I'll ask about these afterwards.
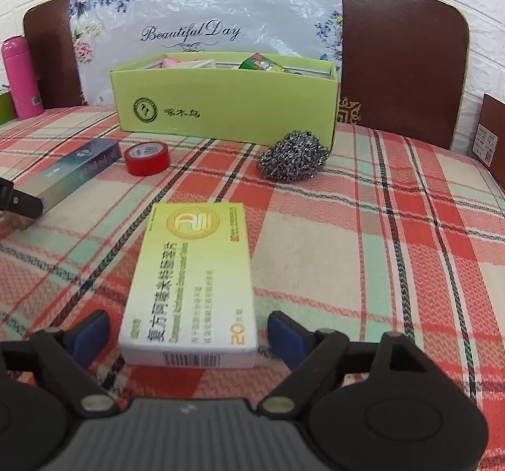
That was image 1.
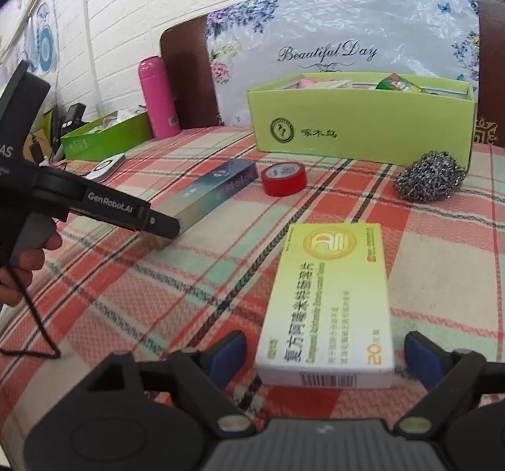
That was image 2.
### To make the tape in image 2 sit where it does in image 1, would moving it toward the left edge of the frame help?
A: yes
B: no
A

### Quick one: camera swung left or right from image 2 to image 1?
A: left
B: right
B

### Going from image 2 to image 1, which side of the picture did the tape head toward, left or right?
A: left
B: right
A

